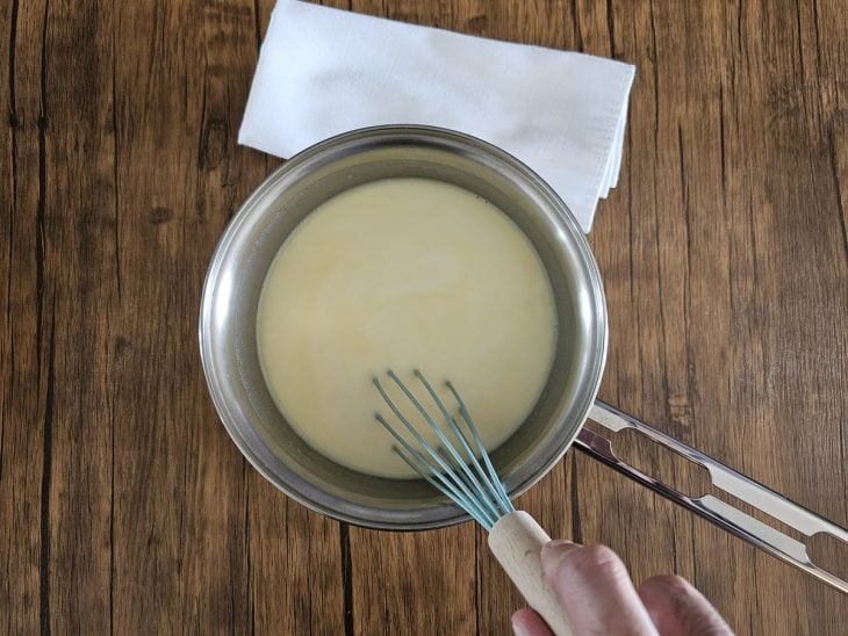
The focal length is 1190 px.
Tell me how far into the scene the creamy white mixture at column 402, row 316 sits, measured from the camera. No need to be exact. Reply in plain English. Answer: Around 24 in.
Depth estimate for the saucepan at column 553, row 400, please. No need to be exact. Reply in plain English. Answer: 23 in, roughly.
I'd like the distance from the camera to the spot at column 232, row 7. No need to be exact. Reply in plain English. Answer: About 26 in.
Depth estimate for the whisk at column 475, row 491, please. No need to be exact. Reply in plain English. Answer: Approximately 22 in.
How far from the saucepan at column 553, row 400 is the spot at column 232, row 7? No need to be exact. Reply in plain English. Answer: Close to 11 in.
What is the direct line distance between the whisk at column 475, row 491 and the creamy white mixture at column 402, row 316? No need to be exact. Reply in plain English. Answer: Straight line: 4 in.
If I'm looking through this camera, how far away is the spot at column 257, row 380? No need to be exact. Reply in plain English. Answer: Estimated at 24 in.
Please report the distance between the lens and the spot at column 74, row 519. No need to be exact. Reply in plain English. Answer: Roughly 25 in.
